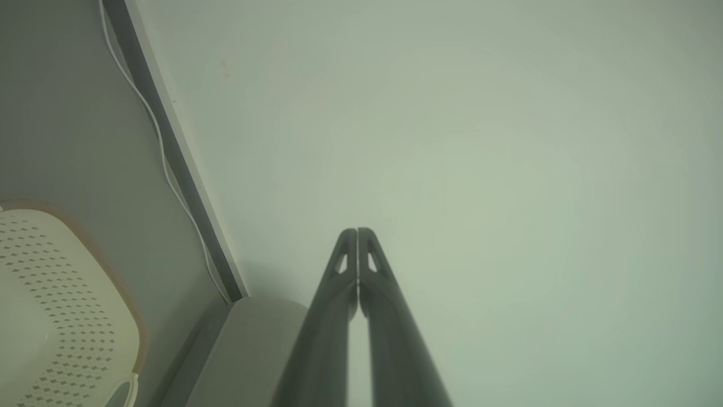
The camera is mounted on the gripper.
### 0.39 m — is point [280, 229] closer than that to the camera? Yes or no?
No.

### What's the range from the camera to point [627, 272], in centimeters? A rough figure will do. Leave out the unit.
78

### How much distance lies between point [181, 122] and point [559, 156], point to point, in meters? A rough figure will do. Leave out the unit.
0.89

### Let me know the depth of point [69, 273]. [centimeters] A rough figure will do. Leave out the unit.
35

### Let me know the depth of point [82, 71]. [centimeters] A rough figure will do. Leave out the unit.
47

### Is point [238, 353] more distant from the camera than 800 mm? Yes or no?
No.

